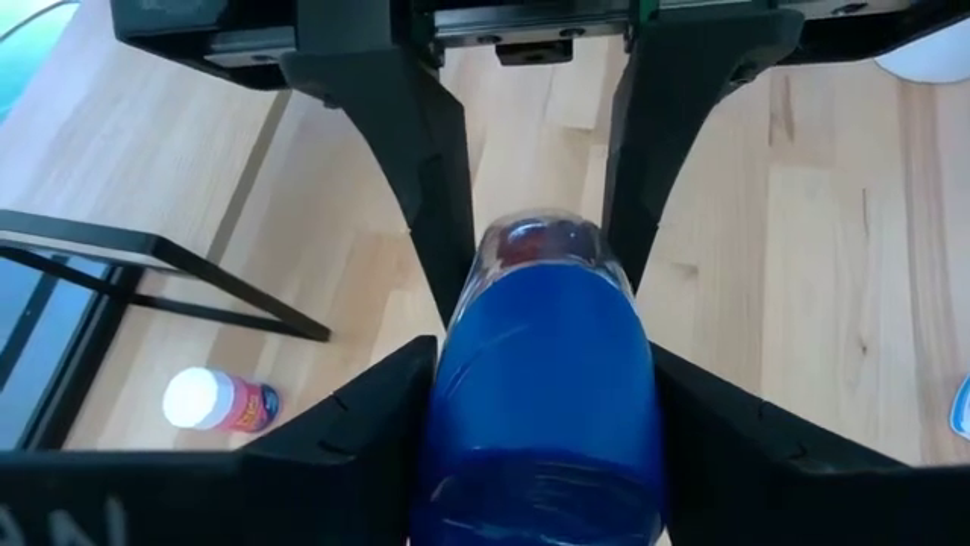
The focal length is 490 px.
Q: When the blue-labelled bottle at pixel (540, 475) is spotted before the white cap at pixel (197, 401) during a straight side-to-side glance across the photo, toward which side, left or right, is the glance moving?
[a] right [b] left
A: b
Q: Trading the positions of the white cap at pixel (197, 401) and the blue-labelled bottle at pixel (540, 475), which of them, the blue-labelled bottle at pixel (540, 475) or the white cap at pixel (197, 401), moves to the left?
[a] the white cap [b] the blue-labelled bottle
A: b
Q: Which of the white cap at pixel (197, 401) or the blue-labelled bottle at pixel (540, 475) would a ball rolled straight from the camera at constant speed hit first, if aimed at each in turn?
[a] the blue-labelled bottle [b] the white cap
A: a
